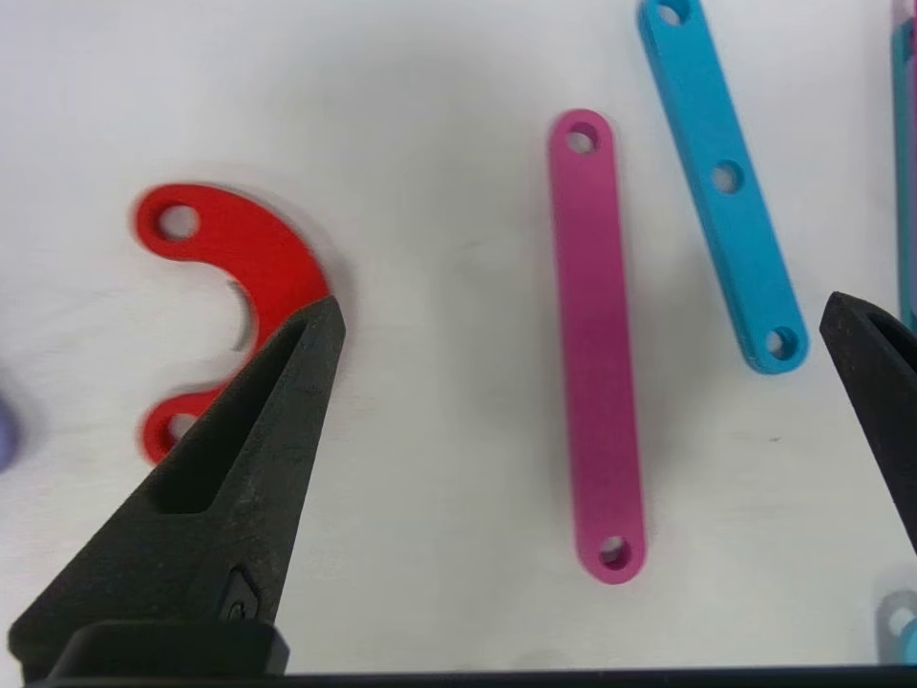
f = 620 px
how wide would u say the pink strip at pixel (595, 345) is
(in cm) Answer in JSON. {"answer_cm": 1.9}
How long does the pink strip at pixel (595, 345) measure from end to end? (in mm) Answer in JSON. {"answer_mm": 129}
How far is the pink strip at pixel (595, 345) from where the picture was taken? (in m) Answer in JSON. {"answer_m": 0.166}
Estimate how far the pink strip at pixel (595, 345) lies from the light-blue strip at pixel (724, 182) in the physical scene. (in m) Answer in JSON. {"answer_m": 0.064}
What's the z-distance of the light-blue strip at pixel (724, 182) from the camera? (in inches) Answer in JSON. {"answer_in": 7.1}
